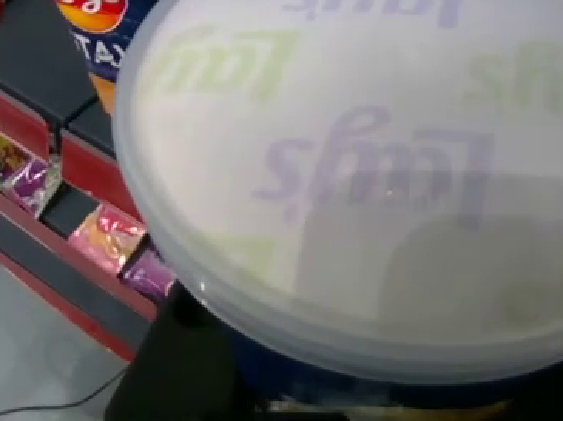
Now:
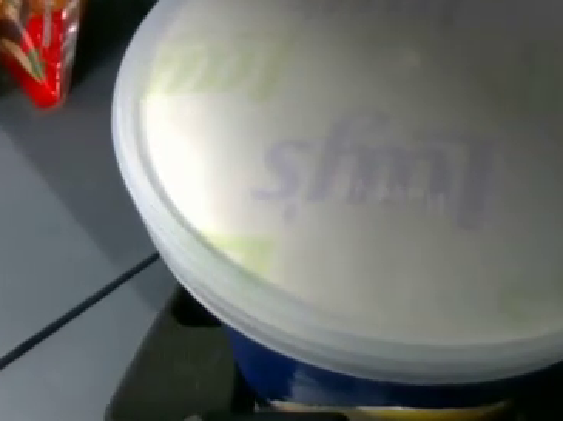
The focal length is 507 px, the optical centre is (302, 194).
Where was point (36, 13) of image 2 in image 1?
out of view
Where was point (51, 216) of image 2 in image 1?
hidden
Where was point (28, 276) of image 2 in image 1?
hidden
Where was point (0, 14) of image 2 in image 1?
out of view
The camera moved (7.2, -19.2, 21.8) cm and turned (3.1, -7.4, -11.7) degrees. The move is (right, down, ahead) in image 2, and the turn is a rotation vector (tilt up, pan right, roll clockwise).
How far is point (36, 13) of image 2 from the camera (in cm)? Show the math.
Same point in image 1: out of view, so can't triangulate
Depth: about 34.2 cm
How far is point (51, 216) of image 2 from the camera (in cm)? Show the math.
Same point in image 1: hidden, so can't triangulate
Depth: about 32.1 cm
